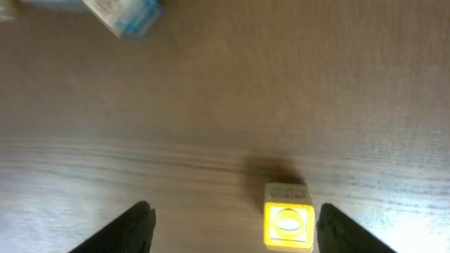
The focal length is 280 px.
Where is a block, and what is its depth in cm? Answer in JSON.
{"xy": [289, 237], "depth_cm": 16.2}
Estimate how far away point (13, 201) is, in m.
0.225
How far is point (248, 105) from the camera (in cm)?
18.4
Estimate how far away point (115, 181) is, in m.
0.209
